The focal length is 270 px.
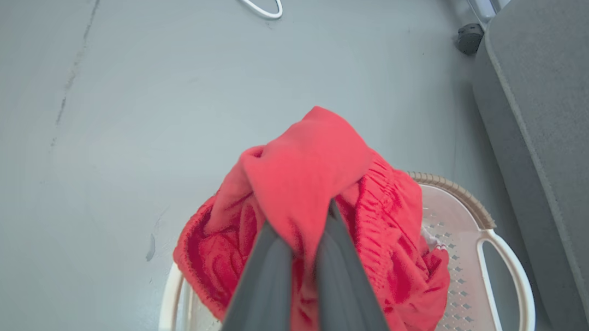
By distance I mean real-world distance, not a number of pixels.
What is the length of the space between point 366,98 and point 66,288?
0.525 metres

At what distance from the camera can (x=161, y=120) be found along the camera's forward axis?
1.393 ft

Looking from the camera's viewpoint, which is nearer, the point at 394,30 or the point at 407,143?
the point at 407,143

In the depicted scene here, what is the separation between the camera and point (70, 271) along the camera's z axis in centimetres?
33.9

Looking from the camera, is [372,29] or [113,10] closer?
[113,10]

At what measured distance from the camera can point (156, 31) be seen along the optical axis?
18.92 inches

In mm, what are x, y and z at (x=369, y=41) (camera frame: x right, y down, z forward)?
(159, -265, 551)

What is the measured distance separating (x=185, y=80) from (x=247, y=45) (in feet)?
0.436

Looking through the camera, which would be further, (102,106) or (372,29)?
(372,29)

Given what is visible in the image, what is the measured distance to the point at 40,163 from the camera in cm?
37.8

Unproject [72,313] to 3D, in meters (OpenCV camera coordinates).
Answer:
(-0.265, 0.177, 0.324)

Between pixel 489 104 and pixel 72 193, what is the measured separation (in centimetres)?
65.4

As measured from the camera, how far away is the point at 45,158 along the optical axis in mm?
381

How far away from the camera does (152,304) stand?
339 millimetres

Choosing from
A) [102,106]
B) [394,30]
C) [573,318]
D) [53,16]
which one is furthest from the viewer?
[394,30]

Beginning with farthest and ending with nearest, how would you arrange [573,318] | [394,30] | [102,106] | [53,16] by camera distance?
1. [394,30]
2. [53,16]
3. [102,106]
4. [573,318]

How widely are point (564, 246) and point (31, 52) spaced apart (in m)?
0.831

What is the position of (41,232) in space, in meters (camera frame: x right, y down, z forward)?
(-0.325, 0.086, 0.350)

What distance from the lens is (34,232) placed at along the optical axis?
34.9cm

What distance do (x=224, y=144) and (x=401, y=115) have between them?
1.073 ft

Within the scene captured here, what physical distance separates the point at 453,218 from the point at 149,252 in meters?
0.376

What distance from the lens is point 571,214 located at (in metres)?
0.296

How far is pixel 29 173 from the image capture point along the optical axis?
372mm
